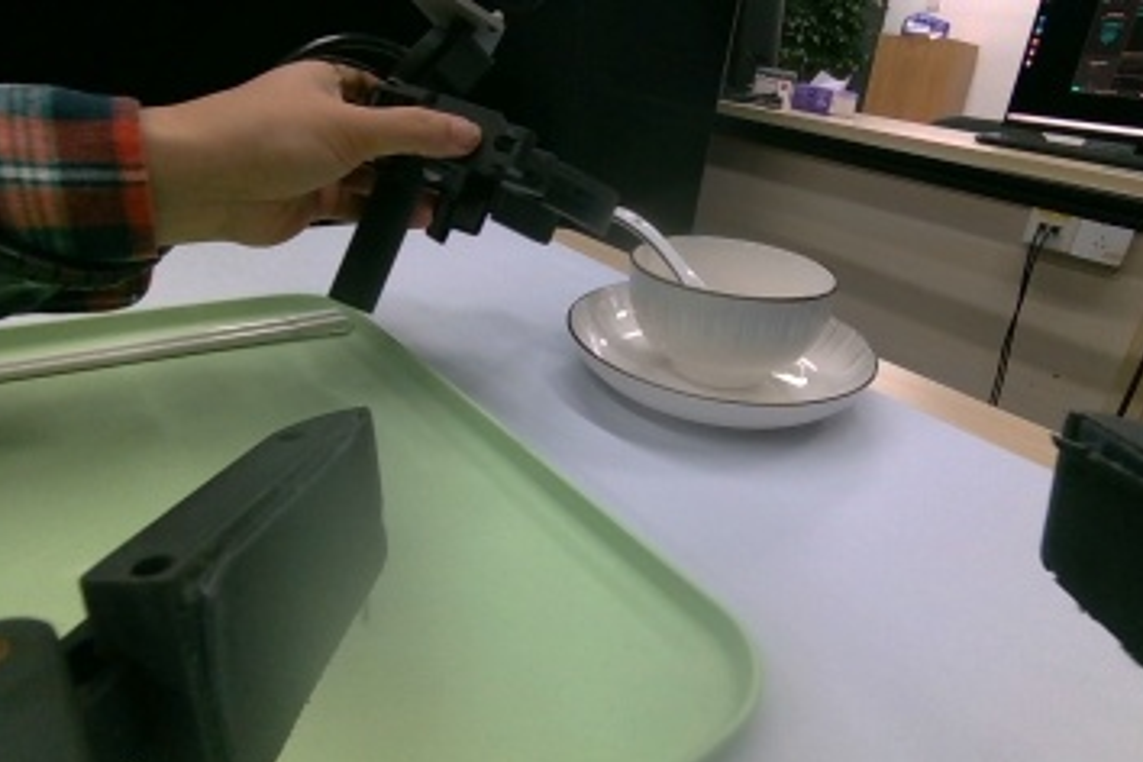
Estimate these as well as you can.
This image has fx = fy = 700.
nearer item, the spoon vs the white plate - the white plate
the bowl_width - 10.2 cm
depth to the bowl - 35.0 cm
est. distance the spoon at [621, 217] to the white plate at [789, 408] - 14.7 cm
